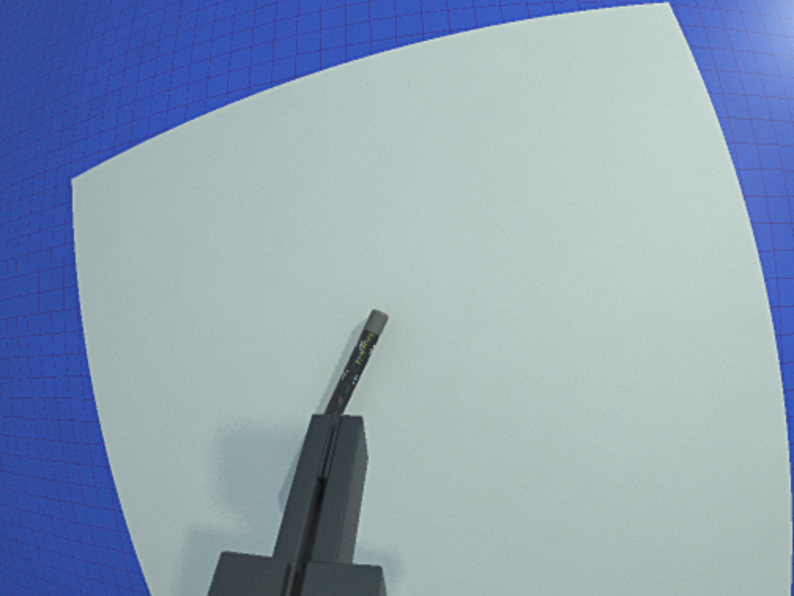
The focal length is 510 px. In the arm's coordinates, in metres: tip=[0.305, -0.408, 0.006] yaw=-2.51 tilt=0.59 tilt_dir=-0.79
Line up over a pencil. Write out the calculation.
Pencil: at (356, 361)
Spot straight below the gripper: (396, 398)
Error right in the image ≈ -0.018 m
Error up in the image ≈ 0.018 m
Image right, in the arm's axes = (cos(yaw), sin(yaw)) = (cos(-2.51), sin(-2.51)) = (-0.807, -0.590)
Image up, in the arm's axes = (-sin(yaw), cos(yaw)) = (0.590, -0.807)
Move = error right × image right + error up × image up = -0.018 × (-0.807, -0.590) + 0.018 × (0.590, -0.807) = (0.025, -0.004) m
New position = tip + move = (0.305, -0.408) + (0.025, -0.004) = (0.330, -0.412) m
Distance to move = √(0.025² + (-0.004)²) = 0.025 m
Lined up before moving (within 0.02 m)? 0.025 ≥ 0.02, so no
